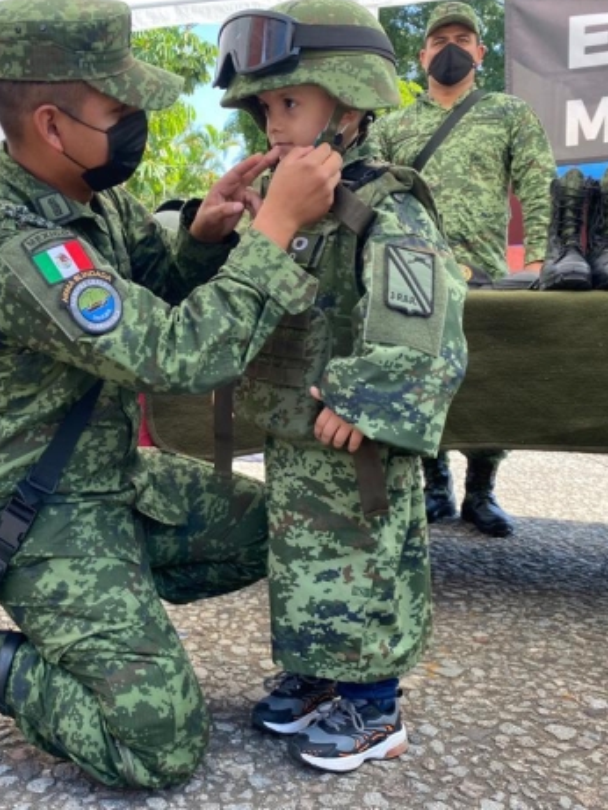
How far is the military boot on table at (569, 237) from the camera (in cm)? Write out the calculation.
Opposite edges: (567, 171), (566, 290)
Physical size ≈ 33.7 cm
Apparent size = √((567 − 566)² + (290 − 171)²) = 119 px
Focal length ≈ 940 px
Depth = focal length × physical size / apparent size = 940 × 33.7 / 119 = 266.2 cm
